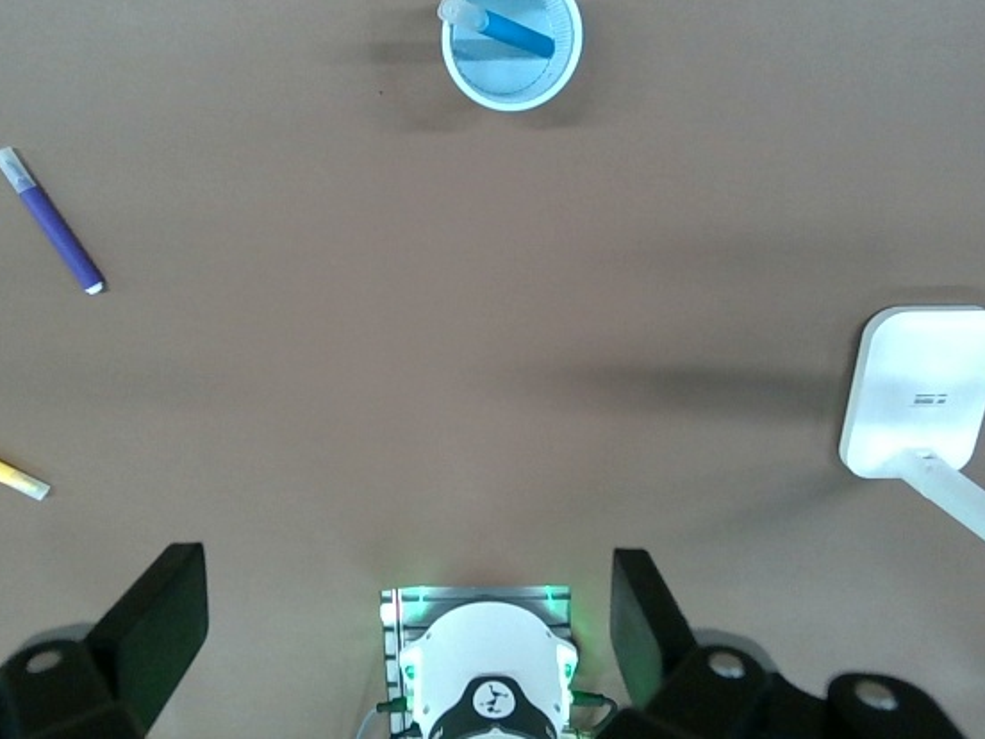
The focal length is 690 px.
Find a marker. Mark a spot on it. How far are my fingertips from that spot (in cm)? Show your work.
Where the fingertips would meet: at (415, 565), depth ≈ 16.4 cm
Marker: at (31, 193), depth ≈ 56.1 cm
Forward = object depth - fingertip depth = 56.1 - 16.4 = 39.7 cm
Right of the fingertips ≈ -34.1 cm
Down from the fingertips ≈ -15.8 cm
Straight-line distance = √(forward² + right² + down²) = √(39.7² + (-34.1)² + (-15.8)²) = 54.7 cm
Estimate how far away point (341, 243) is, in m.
0.587
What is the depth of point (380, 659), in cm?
74.3
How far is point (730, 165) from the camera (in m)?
0.564
